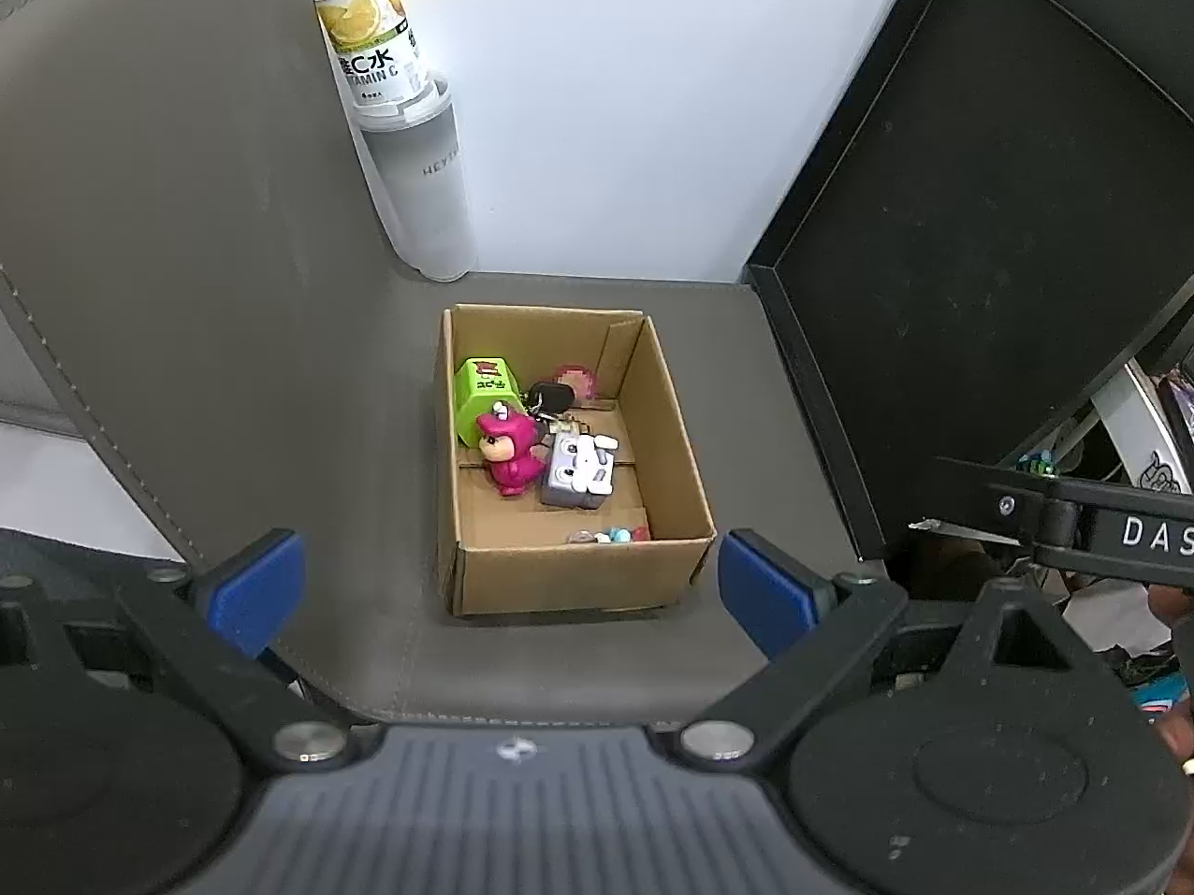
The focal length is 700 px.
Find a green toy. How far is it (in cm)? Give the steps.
Pixel: (482, 382)
Endpoints: (454, 403), (520, 400)
Apparent span = sqrt((520 - 454)^2 + (403 - 400)^2) = 66 px
Physical span: about 4.6 cm
Distance from the camera = focal length * physical span / apparent span = 700 * 4.6 / 66 = 48.8 cm
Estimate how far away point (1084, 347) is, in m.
0.327
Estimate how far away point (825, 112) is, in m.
0.576
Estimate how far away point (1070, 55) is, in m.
0.329
